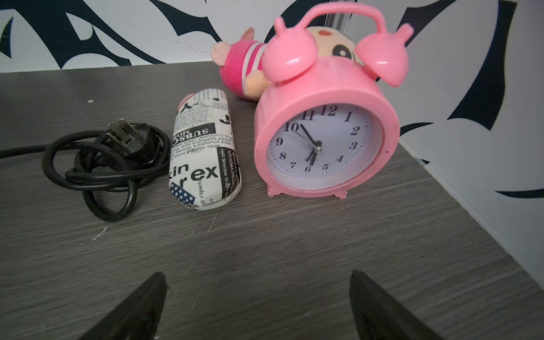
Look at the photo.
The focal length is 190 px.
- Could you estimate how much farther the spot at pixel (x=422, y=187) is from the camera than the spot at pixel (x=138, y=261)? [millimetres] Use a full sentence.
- Relative to the spot at pixel (x=138, y=261), the spot at pixel (x=422, y=187) is further back by 63 mm.
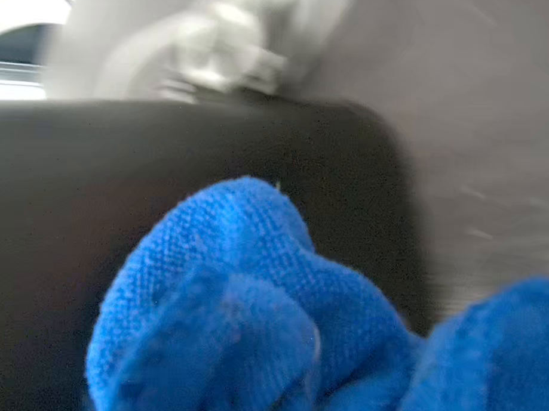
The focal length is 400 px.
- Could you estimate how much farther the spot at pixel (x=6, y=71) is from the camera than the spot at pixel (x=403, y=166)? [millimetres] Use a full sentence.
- Relative to the spot at pixel (x=403, y=166), the spot at pixel (x=6, y=71) is further back by 521 mm.
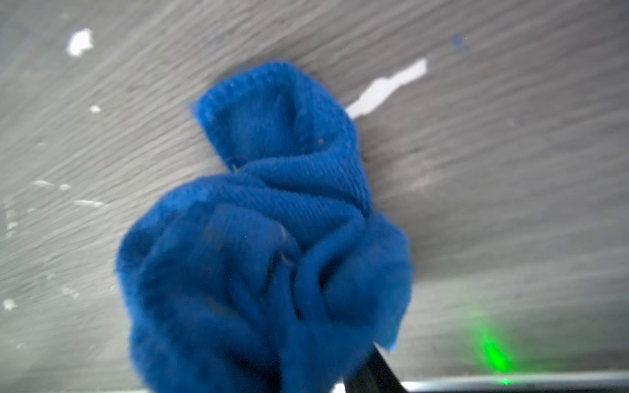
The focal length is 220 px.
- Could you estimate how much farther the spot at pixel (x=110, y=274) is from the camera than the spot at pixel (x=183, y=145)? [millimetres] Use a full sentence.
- Relative to the spot at pixel (x=183, y=145), the spot at pixel (x=110, y=274) is further back by 47 mm.
